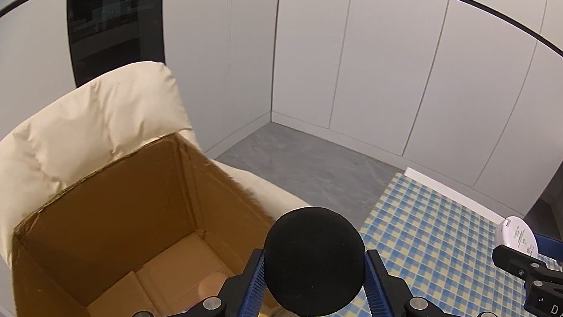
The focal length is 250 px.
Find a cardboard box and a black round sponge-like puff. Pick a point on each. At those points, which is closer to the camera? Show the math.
Cardboard box: pixel (132, 238), depth ≈ 31.6 cm
Black round sponge-like puff: pixel (314, 253), depth ≈ 10.6 cm
Compare the depths: 10.6 < 31.6
Answer: black round sponge-like puff
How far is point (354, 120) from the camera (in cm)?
137.1
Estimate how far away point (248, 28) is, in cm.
103.3
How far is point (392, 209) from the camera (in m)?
0.498
